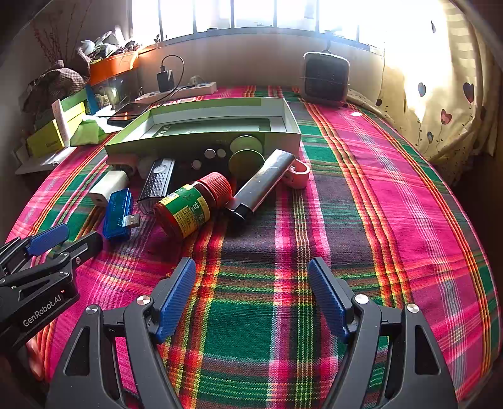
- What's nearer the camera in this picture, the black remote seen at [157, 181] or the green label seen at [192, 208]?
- the green label
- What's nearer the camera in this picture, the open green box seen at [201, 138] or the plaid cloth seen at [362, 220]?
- the plaid cloth
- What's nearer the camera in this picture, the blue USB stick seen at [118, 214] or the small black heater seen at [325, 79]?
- the blue USB stick
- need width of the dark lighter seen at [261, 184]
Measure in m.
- 0.020 metres
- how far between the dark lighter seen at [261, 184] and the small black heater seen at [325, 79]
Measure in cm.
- 37.8 centimetres
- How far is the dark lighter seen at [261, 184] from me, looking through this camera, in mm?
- 153 millimetres
